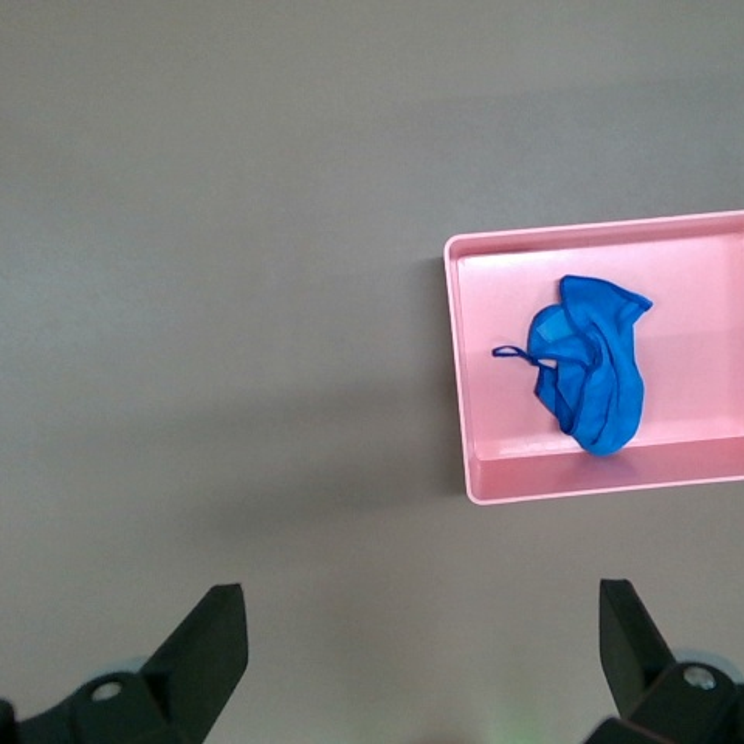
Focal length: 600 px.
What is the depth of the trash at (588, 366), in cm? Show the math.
Actual size: about 14.6 cm
Endpoints: (548, 408), (651, 303)
Size in pixels = sqrt((651 - 548)^2 + (408 - 303)^2) = 147 px
Depth = focal length * actual size / size in pixels = 600 * 14.6 / 147 = 59.6 cm
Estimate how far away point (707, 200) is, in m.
0.60
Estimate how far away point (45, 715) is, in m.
0.11
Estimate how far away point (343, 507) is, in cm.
64.9
